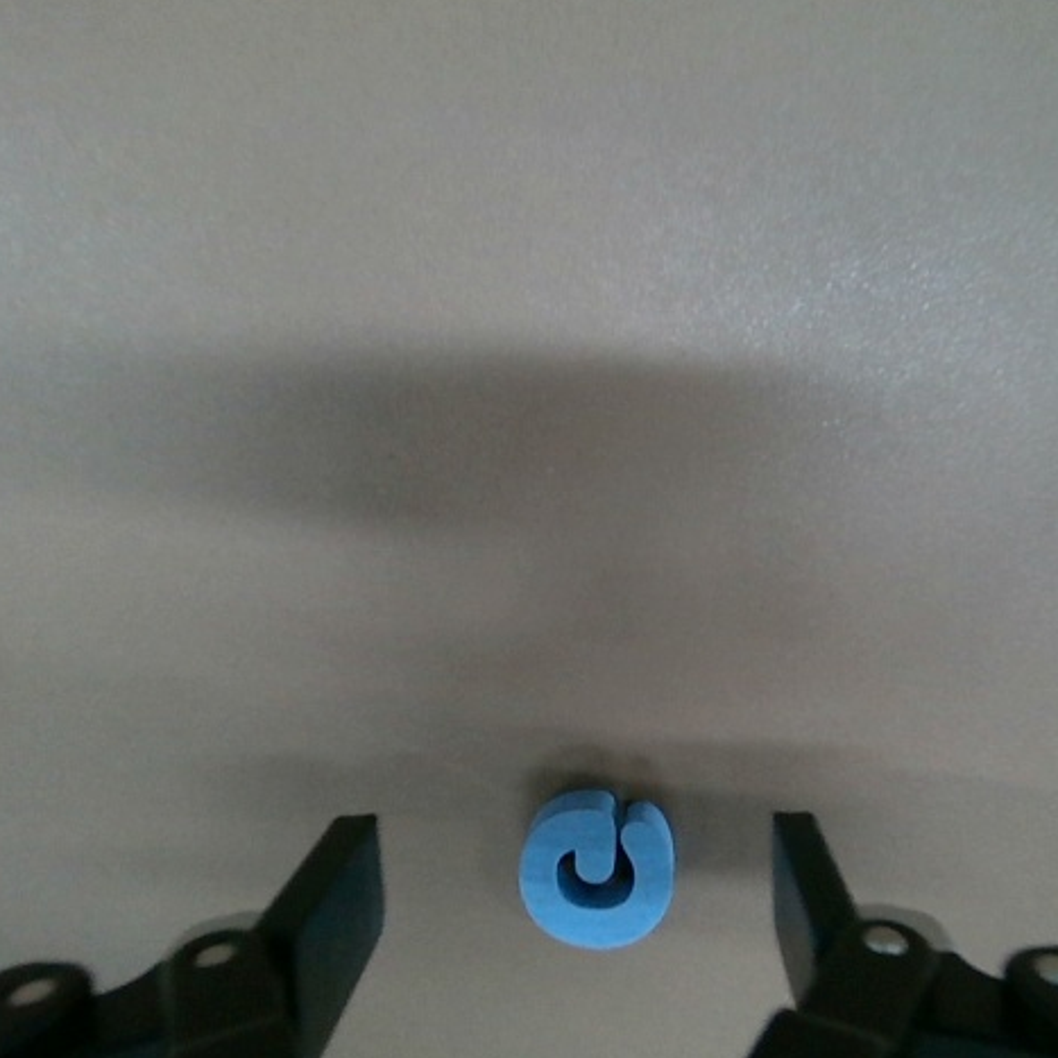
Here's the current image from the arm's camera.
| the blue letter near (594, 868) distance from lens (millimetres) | 175 |
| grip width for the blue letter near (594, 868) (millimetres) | 31 |
